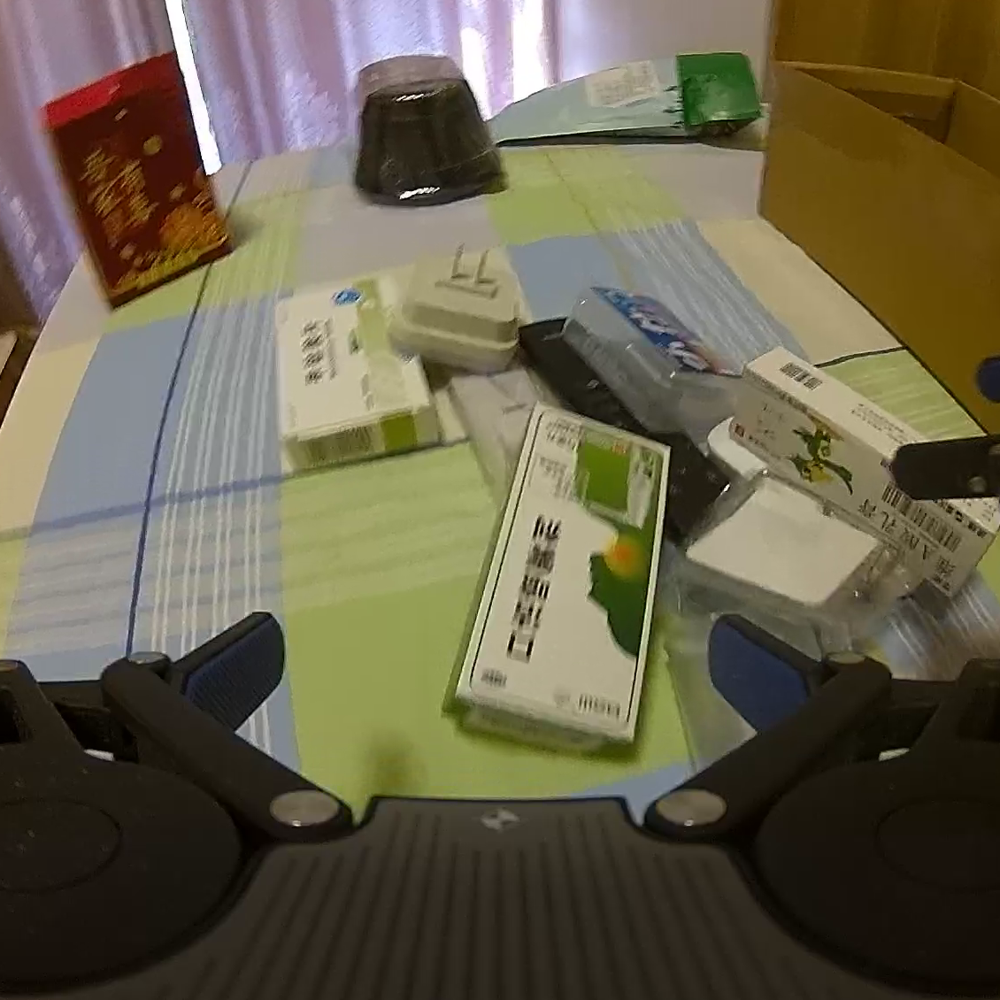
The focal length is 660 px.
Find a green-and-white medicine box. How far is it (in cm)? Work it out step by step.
Pixel: (568, 576)
Endpoints: (490, 563), (655, 594)
Apparent size = sqrt((655 - 490)^2 + (594 - 563)^2) = 168 px
Real size ≈ 5.5 cm
Distance = focal length * real size / apparent size = 660 * 5.5 / 168 = 21.6 cm
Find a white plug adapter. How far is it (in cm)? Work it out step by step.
Pixel: (462, 311)
Endpoints: (403, 287), (522, 323)
Apparent size = sqrt((522 - 403)^2 + (323 - 287)^2) = 124 px
Real size ≈ 6.1 cm
Distance = focal length * real size / apparent size = 660 * 6.1 / 124 = 32.5 cm
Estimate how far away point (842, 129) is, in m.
0.337
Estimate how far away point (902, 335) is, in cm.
34.7
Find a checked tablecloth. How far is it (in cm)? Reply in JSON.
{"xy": [205, 443], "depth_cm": 31.9}
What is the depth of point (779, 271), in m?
0.407
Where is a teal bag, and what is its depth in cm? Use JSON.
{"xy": [639, 98], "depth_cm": 55.6}
